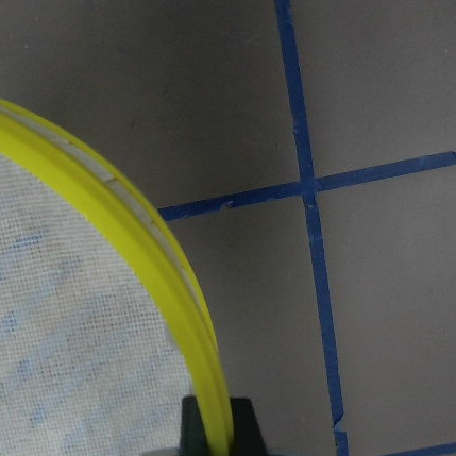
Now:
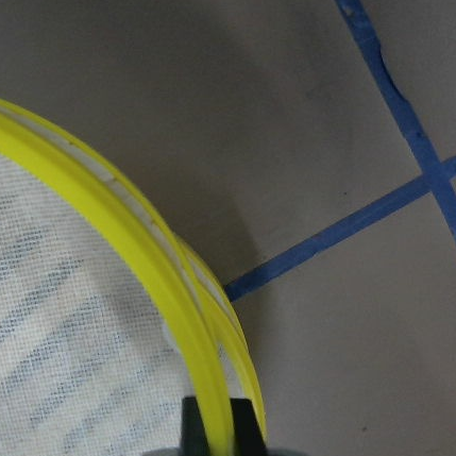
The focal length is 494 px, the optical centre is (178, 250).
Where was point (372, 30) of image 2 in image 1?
out of view
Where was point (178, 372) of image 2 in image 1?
moved
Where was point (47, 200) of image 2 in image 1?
moved
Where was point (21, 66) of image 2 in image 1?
out of view
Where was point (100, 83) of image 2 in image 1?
out of view
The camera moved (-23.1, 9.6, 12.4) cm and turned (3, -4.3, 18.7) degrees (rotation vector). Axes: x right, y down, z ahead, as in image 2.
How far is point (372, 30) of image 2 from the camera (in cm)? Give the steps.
In image 1: out of view, so can't triangulate
Depth: about 23.3 cm
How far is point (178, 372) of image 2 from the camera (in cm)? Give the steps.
In image 1: it moved, so can't triangulate
Depth: about 15.7 cm
